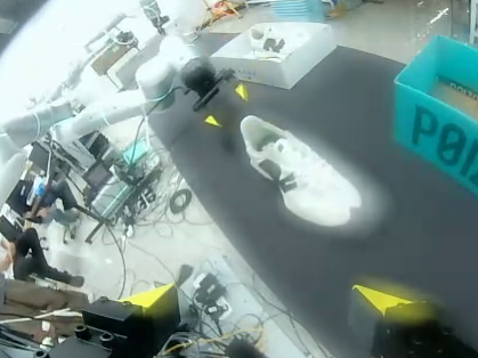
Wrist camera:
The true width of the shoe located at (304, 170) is 0.096 m.
